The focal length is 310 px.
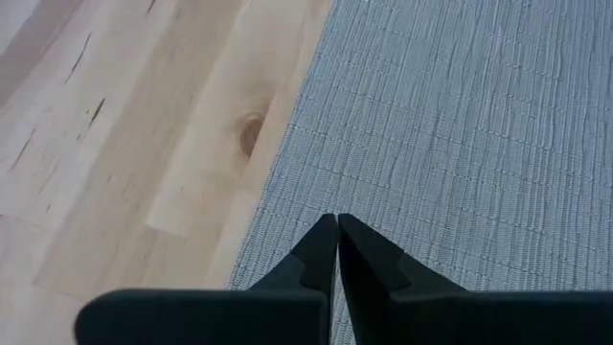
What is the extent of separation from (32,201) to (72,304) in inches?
2.52

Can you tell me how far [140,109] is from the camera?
0.19 m

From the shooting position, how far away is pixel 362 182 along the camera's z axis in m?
0.19

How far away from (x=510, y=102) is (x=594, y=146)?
2.39 inches

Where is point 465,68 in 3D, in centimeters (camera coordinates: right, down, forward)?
(10.9, -7.5, 21.4)

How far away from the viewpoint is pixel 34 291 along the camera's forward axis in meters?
0.16

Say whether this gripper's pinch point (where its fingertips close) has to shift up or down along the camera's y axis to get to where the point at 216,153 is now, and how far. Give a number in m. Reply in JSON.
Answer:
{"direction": "up", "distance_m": 0.033}

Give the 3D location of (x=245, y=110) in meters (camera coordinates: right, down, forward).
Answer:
(-0.040, -0.042, 0.198)

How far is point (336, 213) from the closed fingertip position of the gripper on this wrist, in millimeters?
73

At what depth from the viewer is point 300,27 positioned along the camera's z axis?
0.22 m

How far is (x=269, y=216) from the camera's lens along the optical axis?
18.0cm

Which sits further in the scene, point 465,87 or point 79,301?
point 465,87

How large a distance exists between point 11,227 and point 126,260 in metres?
0.07

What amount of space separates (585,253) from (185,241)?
235 mm

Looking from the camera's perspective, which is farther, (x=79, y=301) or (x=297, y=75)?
(x=297, y=75)

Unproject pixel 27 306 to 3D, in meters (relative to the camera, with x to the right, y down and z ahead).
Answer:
(-0.148, 0.068, 0.161)

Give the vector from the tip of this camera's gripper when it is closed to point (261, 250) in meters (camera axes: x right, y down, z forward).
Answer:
(-0.037, 0.023, 0.065)

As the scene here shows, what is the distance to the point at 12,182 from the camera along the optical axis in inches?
7.01

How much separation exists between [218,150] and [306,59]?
0.09 meters

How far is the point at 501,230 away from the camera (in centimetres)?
18.4

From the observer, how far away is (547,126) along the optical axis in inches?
8.06

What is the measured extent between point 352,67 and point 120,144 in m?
0.16

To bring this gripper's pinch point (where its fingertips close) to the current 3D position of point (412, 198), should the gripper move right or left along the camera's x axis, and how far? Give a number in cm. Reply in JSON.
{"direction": "right", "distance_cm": 5.2}

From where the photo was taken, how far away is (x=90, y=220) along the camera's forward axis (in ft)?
0.57
